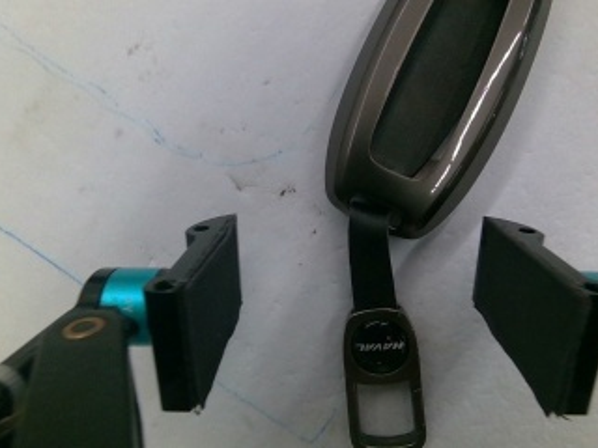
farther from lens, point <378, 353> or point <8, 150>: Point <8, 150>.
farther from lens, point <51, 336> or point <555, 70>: Point <555, 70>.
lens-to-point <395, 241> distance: 11.8 cm.
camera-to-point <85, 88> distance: 13.4 cm.
